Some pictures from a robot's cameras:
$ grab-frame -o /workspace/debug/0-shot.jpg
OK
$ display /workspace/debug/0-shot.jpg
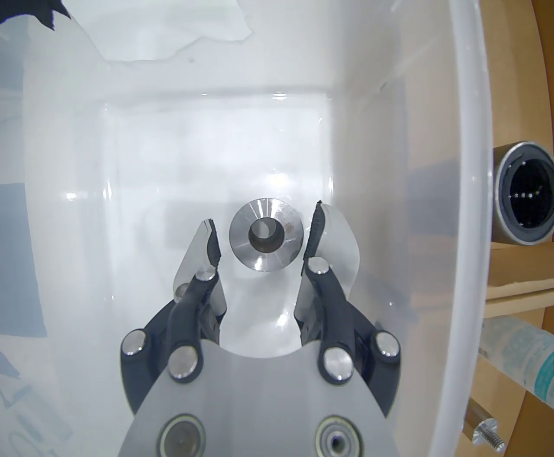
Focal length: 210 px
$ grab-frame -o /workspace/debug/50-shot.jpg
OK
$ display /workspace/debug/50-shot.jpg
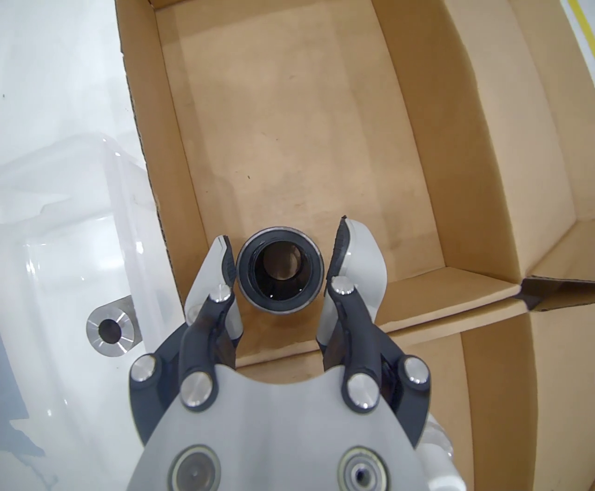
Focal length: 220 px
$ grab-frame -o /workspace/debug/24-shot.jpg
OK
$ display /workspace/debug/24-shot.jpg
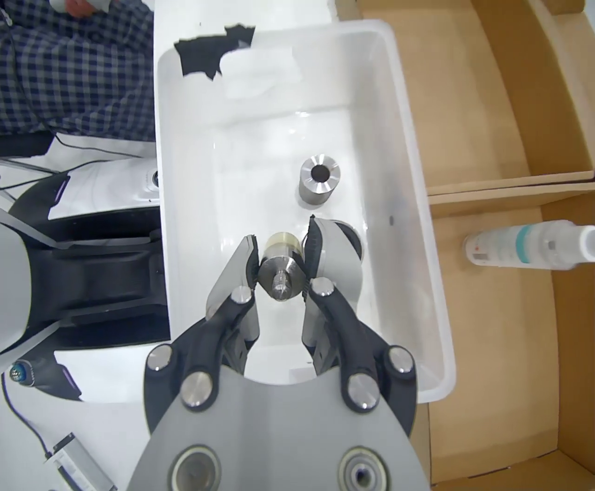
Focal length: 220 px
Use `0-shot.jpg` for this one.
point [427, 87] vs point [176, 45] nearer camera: point [427, 87]
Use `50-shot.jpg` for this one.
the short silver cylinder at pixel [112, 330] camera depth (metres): 0.154
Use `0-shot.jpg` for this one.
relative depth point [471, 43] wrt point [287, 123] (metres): -0.094
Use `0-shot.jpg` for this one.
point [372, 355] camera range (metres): 0.065
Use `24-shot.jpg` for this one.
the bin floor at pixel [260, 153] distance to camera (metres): 0.266
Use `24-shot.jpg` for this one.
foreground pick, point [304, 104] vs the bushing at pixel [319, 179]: bushing at pixel [319, 179]
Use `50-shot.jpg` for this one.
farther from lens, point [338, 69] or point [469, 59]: point [338, 69]
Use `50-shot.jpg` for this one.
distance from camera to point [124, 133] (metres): 0.201
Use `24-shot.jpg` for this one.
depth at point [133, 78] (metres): 0.426
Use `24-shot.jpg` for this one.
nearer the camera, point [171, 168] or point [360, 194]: point [171, 168]
